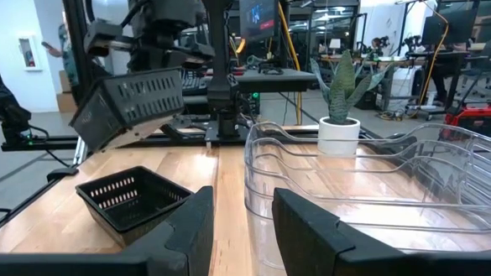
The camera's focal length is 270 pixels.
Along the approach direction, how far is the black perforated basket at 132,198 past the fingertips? ~31.0 centimeters
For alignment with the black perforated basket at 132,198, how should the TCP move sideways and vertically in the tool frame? left by 16.3 centimeters, down by 18.7 centimeters
